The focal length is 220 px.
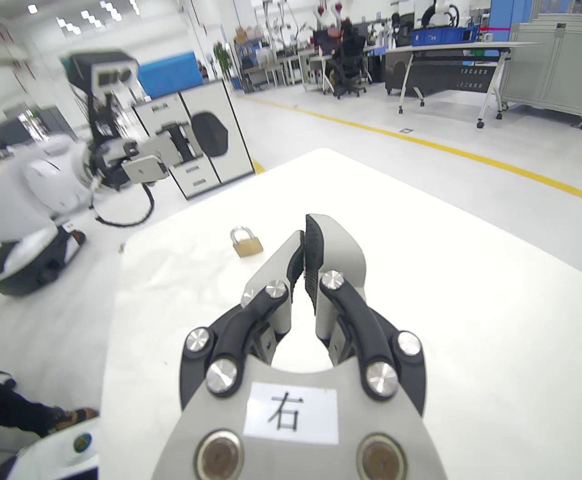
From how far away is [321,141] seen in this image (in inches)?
107.29

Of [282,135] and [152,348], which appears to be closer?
[152,348]

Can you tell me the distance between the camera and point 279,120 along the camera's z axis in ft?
12.511

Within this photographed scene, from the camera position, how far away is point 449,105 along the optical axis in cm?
275.1

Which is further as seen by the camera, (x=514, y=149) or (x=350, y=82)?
(x=350, y=82)

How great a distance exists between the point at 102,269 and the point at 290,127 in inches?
118.90

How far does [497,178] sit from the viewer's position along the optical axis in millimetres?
1495

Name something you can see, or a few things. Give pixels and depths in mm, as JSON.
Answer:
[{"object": "padlock", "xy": [247, 243], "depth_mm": 377}]

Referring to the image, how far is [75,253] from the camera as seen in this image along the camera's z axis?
1881mm

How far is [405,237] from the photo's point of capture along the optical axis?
12.92 inches

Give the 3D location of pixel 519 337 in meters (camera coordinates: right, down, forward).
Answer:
(0.220, 0.110, 0.198)

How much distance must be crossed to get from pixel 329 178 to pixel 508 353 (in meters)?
0.416

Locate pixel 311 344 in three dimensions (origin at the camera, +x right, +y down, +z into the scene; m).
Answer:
(0.018, 0.134, 0.246)

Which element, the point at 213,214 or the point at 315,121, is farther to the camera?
the point at 315,121

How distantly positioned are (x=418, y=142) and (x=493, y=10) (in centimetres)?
601.6

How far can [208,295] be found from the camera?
33.9 centimetres

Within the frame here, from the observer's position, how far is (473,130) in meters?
2.114

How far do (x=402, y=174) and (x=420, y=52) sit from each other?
1888mm
